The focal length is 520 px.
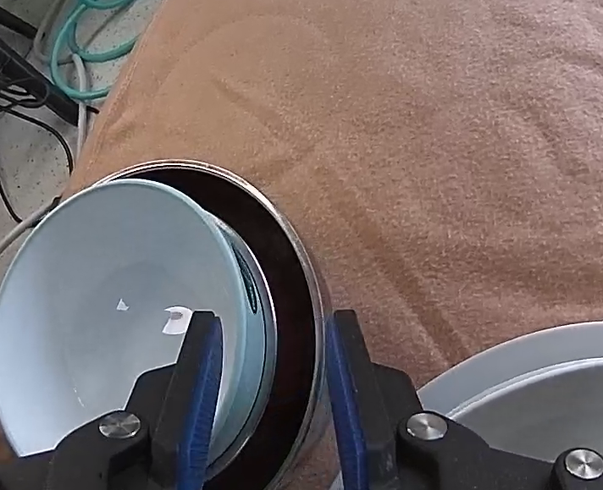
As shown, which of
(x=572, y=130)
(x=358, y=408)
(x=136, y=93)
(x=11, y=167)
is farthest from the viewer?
(x=11, y=167)

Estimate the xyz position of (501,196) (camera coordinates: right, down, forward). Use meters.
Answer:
(0.087, -0.019, 0.215)

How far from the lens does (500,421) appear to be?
149 millimetres

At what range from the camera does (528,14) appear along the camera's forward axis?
0.235m

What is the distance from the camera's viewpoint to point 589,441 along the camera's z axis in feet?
0.504

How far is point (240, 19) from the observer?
11.95 inches

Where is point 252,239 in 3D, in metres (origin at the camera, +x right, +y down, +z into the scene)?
(-0.016, -0.002, 0.175)

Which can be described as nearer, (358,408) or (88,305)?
(358,408)

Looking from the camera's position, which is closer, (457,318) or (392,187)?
(457,318)

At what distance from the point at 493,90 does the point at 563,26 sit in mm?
56

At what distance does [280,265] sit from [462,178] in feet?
0.333

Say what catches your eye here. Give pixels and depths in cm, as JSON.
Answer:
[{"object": "steel bowl", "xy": [283, 281], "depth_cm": 16.7}, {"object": "peach towel", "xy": [567, 112], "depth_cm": 21.3}]

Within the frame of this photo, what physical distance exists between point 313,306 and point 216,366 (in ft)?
0.176

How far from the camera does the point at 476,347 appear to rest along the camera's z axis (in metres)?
0.202

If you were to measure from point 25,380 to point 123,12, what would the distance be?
352 mm

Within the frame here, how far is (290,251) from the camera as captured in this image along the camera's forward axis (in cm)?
16.8

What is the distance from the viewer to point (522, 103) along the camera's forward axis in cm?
22.3

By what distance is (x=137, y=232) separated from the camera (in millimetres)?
178
